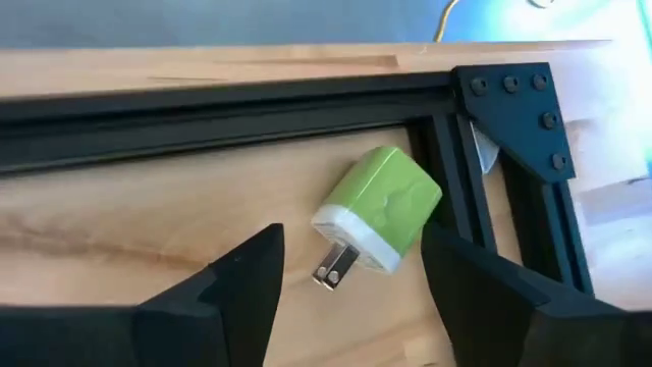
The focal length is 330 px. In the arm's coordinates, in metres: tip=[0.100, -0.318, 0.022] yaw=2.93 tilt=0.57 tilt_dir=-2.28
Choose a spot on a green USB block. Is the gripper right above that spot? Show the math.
Green USB block: pixel (370, 218)
Where the gripper would land: (350, 237)
Gap right in the picture ≈ 0.008 m
Gap up in the picture ≈ 0.006 m
Picture right, in the arm's axes = (cos(yaw), sin(yaw)) = (cos(2.93), sin(2.93)) = (-0.978, 0.210)
Picture up, in the arm's axes = (-sin(yaw), cos(yaw)) = (-0.210, -0.978)
Move = gap right × picture right + gap up × picture up = 0.008 × (-0.978, 0.210) + 0.006 × (-0.210, -0.978) = (-0.009, -0.004) m
Target = tip + move = (0.100, -0.318) + (-0.009, -0.004) = (0.091, -0.322) m
Length of the move = √((-0.009)² + (-0.004)²) = 0.010 m
Lined up (within 0.02 m)? 0.010 < 0.02, so yes
